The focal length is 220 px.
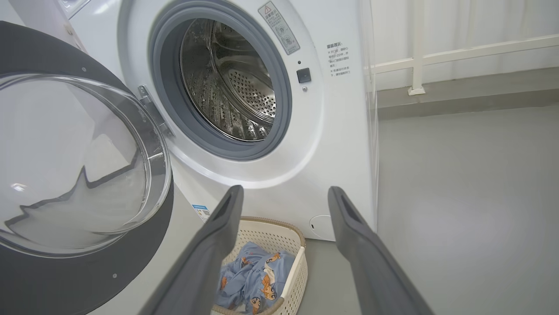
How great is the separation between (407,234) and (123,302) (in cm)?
82.1

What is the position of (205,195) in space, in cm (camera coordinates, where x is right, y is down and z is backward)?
(-22.4, 11.5, -65.8)

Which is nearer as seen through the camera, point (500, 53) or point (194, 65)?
point (194, 65)

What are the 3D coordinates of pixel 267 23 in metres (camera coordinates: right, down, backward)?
(-0.016, -0.208, -0.326)

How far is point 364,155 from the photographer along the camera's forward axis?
382mm

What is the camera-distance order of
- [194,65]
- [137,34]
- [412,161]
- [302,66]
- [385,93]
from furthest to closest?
[385,93], [412,161], [194,65], [137,34], [302,66]

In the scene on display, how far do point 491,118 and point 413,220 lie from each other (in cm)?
63.8

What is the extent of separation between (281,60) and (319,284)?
0.49m

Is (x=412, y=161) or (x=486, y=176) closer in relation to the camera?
(x=486, y=176)

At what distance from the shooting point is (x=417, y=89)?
3.202ft

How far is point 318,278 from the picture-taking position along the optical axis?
20.36 inches

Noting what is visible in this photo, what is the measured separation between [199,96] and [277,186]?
1.094 feet

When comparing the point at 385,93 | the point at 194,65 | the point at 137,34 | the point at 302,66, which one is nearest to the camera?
the point at 302,66

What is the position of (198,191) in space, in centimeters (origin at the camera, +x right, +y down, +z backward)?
(-24.3, 10.3, -65.4)

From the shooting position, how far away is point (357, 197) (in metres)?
0.44

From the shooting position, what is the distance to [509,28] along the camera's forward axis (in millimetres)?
769

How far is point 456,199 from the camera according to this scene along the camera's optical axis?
576 mm

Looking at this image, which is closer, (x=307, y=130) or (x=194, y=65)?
(x=307, y=130)

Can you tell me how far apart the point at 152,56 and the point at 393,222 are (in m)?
0.71

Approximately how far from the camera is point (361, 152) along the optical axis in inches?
14.94

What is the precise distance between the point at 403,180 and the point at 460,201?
0.16 meters

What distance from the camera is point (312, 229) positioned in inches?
22.29

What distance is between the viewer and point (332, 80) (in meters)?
0.33
